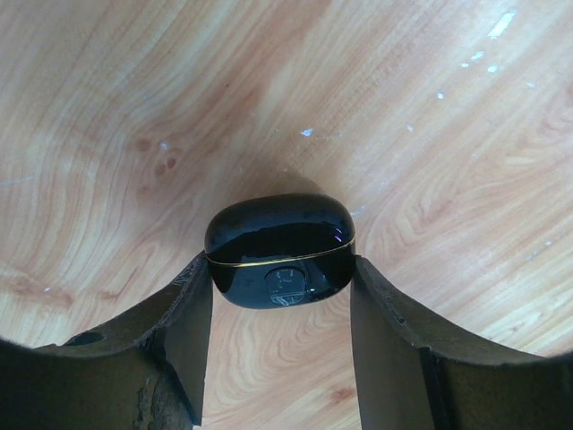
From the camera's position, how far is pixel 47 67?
0.12 meters

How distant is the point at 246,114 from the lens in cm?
13.4

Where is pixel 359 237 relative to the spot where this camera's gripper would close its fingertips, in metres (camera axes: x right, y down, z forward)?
(0.032, -0.009, 0.015)

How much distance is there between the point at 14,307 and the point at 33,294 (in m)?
0.01

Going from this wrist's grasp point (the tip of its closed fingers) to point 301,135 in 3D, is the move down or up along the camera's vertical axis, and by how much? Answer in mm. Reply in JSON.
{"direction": "up", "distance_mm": 47}

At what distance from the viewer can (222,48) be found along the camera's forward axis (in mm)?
122

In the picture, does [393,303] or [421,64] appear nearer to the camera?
[393,303]

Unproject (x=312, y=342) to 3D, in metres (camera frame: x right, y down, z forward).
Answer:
(0.014, 0.066, 0.199)

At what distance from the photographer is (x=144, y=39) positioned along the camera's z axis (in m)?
0.12

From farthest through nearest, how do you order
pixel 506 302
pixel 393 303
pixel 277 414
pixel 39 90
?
pixel 277 414, pixel 506 302, pixel 39 90, pixel 393 303

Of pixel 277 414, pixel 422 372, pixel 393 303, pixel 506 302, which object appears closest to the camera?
pixel 422 372

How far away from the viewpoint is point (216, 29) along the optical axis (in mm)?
119

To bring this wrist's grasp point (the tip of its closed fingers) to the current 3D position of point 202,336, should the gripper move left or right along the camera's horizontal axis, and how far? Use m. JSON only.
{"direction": "left", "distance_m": 0.025}

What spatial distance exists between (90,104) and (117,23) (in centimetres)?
2.8

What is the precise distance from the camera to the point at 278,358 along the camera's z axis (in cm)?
20.5

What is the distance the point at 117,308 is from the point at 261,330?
2.72 inches

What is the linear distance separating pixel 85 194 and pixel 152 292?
54mm

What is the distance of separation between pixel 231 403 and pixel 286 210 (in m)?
0.15

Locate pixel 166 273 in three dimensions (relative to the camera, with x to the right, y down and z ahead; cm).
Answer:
(-5.3, 2.6, 17.0)

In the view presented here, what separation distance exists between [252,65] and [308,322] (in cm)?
12.2

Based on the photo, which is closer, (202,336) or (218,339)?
(202,336)

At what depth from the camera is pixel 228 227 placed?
0.13 metres

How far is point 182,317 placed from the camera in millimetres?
92

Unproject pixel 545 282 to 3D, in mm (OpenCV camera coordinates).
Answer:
(124, 33, 184)

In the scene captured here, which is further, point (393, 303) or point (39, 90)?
point (39, 90)

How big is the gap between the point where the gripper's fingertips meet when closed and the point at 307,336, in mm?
65

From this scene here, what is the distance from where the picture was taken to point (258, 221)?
128mm
